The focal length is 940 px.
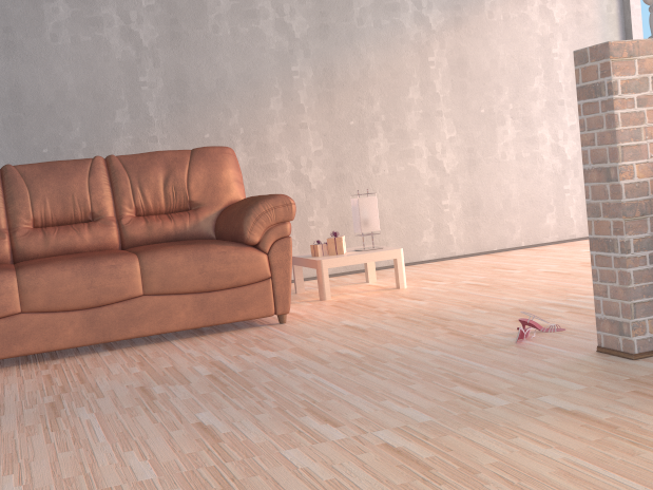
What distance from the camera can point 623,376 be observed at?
292cm

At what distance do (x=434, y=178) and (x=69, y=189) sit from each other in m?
2.86

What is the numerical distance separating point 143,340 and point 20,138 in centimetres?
197

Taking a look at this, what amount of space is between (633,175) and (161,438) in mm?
1739

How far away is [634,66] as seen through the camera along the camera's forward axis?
122 inches

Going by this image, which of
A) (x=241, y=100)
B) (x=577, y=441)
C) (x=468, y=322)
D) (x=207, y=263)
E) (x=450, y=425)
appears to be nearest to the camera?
(x=577, y=441)

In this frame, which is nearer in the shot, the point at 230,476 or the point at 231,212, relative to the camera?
the point at 230,476

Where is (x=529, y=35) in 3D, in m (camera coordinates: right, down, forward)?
(1.54, -1.59, 7.11)

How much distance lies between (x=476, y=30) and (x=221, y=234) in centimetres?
295

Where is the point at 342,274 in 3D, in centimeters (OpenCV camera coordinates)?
(11, 21, 667)

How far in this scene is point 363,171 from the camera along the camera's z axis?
264 inches

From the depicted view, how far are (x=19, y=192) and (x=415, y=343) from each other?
94.0 inches

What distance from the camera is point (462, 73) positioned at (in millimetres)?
6934

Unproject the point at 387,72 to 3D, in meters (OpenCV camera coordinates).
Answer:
(0.44, -1.24, 6.74)

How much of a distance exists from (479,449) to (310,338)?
1932mm

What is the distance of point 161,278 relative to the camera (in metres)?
4.49

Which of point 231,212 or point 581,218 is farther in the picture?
point 581,218

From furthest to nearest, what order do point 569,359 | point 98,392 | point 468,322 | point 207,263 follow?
point 207,263
point 468,322
point 98,392
point 569,359

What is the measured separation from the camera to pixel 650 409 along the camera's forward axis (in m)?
2.54

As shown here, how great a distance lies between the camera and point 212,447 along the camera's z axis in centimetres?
263

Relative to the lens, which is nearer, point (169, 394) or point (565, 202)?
point (169, 394)

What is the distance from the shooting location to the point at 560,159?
23.8ft

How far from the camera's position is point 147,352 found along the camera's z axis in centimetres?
434
